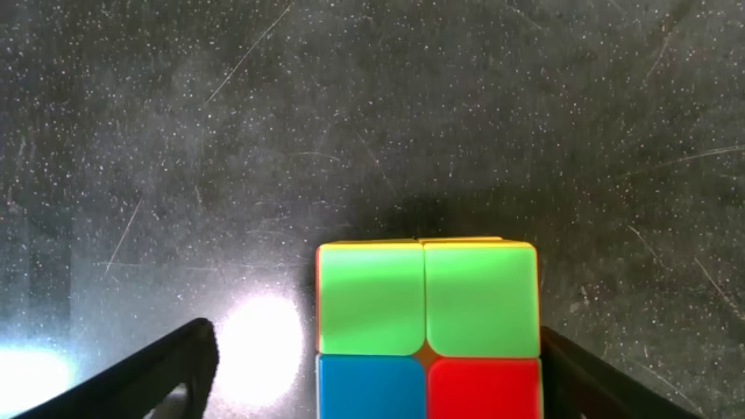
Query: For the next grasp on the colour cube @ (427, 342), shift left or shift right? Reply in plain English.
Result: With respect to the fingers, the colour cube @ (427, 342) is located on the right.
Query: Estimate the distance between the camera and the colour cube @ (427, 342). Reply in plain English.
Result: Seen from the camera, the colour cube @ (427, 342) lies at a depth of 84 millimeters.
